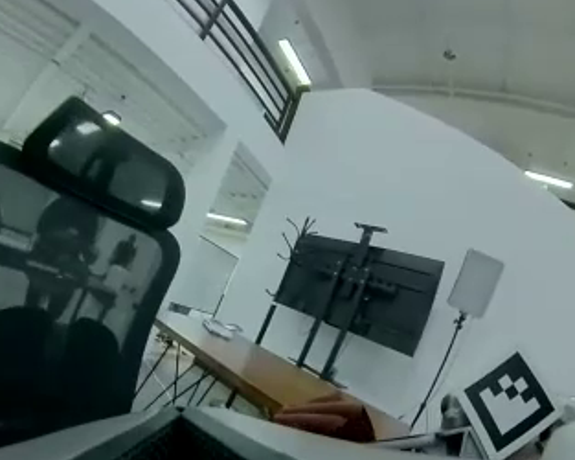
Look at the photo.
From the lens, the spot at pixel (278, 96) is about 353 cm away.
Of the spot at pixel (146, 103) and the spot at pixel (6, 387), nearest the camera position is the spot at pixel (6, 387).
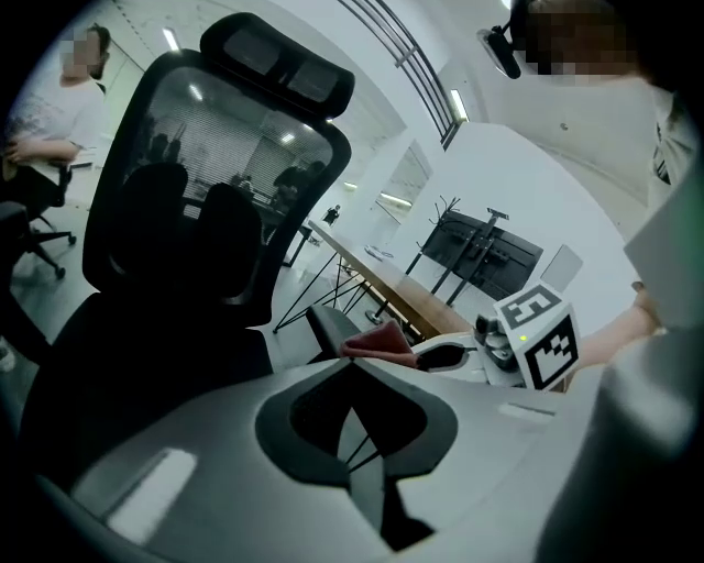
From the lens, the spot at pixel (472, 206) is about 182 cm away.
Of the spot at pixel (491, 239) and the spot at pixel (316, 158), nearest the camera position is the spot at pixel (316, 158).
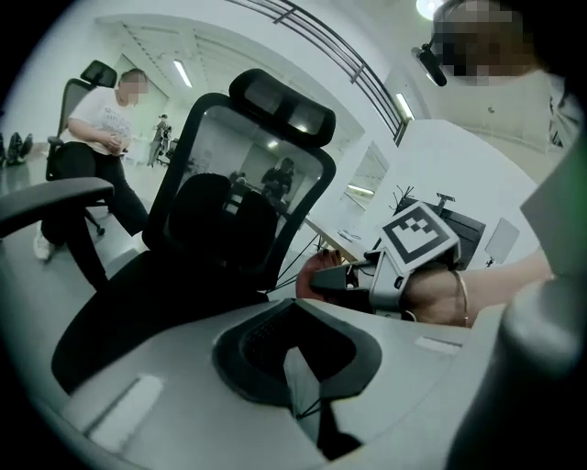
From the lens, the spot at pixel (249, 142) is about 37 cm away.
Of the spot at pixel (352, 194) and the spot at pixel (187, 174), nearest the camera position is the spot at pixel (187, 174).
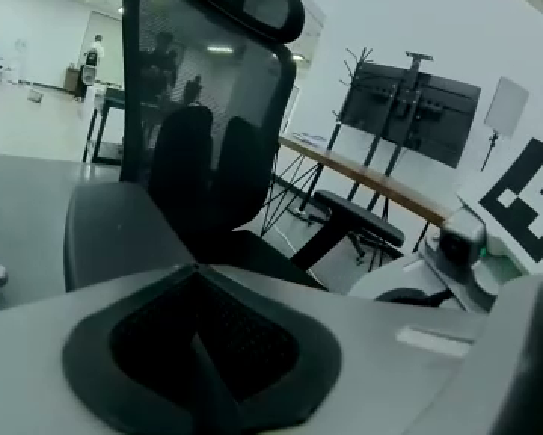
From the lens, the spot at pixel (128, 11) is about 21 cm away.
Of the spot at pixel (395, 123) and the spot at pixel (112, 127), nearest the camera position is the spot at pixel (395, 123).
